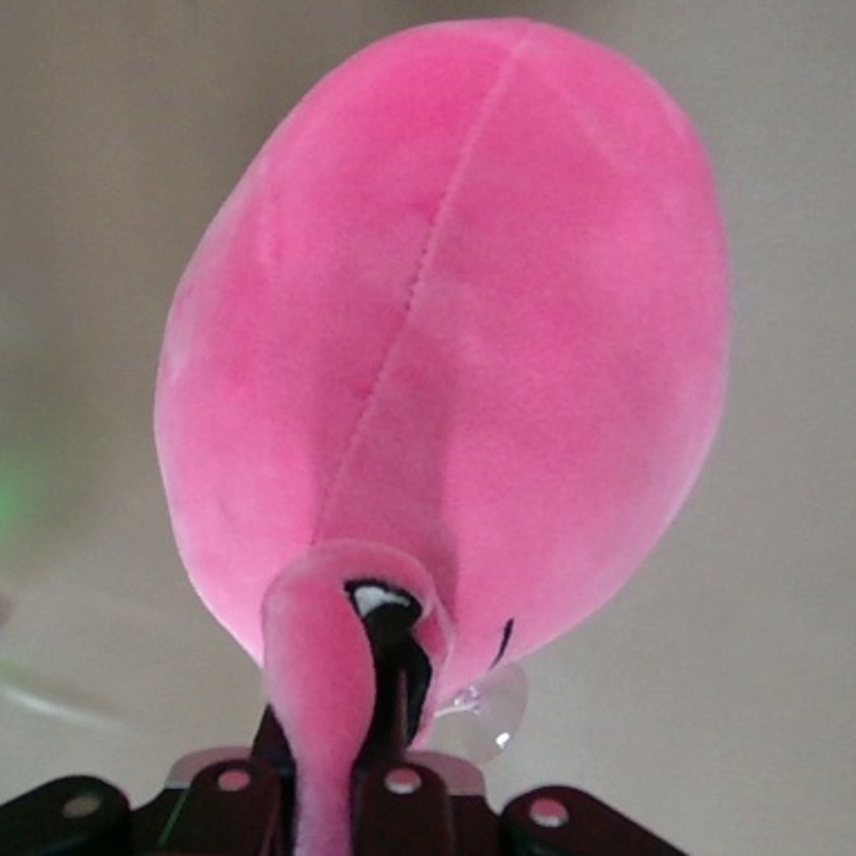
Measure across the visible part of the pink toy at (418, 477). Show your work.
Actual size ≈ 12.2 cm
Endpoints: (177, 294), (594, 611)
Size in pixels = √((594 - 177)² + (611 - 294)²) = 524 px
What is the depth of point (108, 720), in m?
1.04
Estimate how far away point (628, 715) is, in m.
0.77
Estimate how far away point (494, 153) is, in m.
0.19
